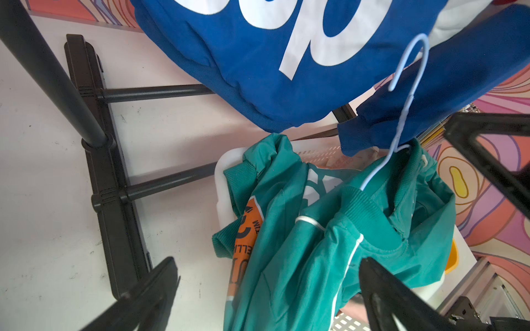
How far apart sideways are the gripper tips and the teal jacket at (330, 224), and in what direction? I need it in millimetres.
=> Probably 50mm to the right.
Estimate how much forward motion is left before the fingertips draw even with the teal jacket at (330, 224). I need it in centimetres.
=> Around 4.7cm to go.
